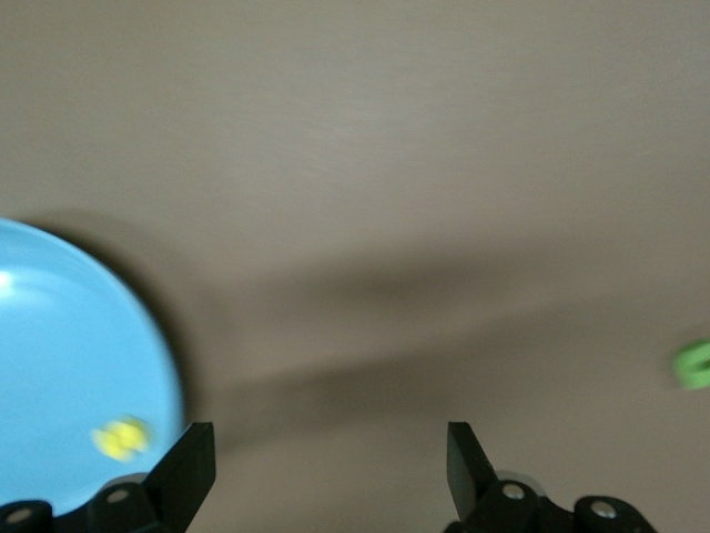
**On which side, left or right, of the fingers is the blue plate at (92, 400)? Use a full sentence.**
Aligning the TCP with the blue plate requires a shift to the left.

